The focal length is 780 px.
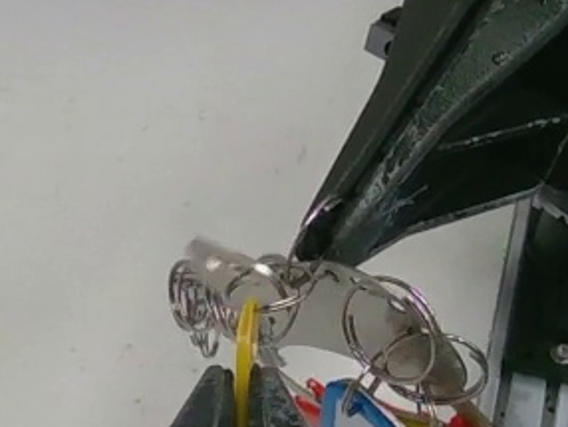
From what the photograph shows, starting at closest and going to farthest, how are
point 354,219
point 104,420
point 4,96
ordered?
point 354,219 → point 104,420 → point 4,96

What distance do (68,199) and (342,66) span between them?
10.13 inches

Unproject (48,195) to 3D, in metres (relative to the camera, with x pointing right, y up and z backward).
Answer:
(-0.187, 0.014, -0.614)

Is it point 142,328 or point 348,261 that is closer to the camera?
point 348,261

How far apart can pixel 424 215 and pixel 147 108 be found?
50.0 cm

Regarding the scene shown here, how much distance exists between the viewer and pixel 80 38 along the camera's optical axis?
2.359 ft

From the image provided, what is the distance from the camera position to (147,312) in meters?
0.548

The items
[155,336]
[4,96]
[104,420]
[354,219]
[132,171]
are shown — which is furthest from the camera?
[4,96]

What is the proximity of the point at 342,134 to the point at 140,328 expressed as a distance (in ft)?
0.747

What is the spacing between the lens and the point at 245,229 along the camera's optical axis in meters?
0.587

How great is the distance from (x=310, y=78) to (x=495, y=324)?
26.8cm

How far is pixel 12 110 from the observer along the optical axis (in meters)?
0.671

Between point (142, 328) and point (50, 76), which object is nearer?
point (142, 328)

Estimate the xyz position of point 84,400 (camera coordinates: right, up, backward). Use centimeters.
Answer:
(-13.4, -12.6, -50.9)

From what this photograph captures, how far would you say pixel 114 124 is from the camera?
656 mm

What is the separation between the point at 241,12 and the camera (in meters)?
0.728

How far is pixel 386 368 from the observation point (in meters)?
0.157

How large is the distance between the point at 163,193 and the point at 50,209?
3.54 inches

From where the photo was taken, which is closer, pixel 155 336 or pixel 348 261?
pixel 348 261

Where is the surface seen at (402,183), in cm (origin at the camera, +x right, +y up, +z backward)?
(2.6, 0.6, -17.7)

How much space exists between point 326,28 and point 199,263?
1.867 ft

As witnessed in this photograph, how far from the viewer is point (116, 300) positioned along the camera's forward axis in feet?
1.818

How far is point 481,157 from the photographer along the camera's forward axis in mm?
208
